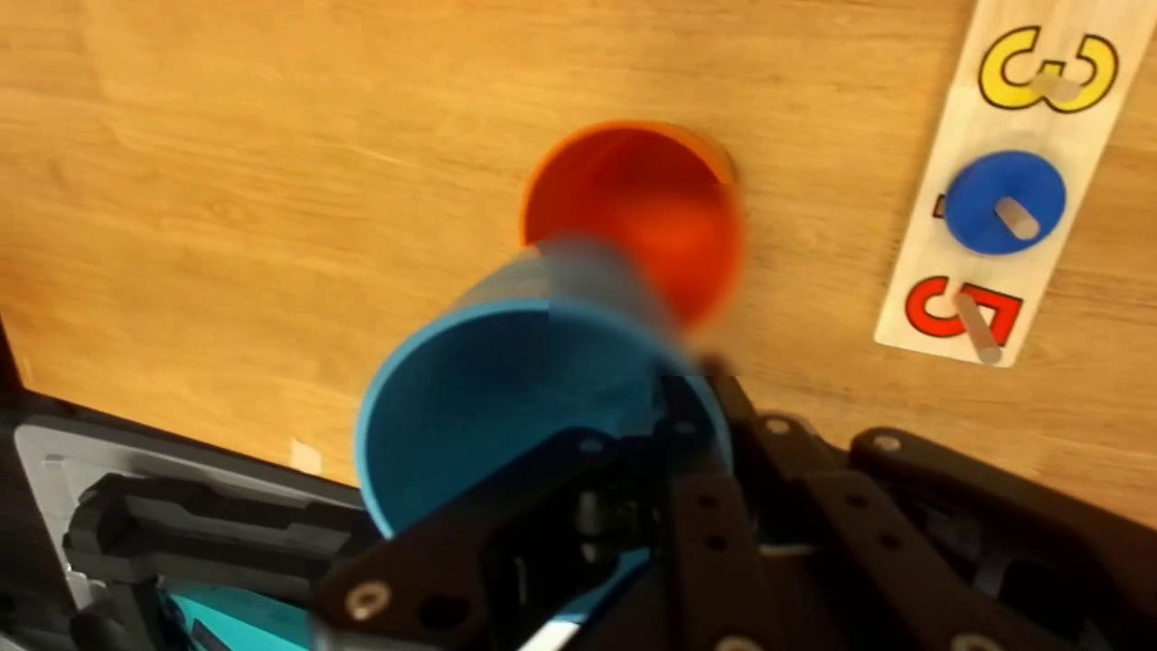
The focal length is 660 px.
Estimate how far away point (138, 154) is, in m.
0.40
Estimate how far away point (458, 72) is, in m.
0.31
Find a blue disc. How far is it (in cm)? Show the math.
Location: (1014, 174)
Edge pixels: (991, 154), (1018, 250)
Apparent size = √((1018 - 991)² + (250 - 154)²) = 100 px
Real size ≈ 3.7 cm
Depth = focal length · real size / apparent size = 660 · 3.7 / 100 = 24.4 cm
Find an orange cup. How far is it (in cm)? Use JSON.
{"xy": [633, 186], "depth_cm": 29.8}
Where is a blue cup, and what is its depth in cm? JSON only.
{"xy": [464, 417], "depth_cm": 17.8}
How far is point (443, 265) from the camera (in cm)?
35.6
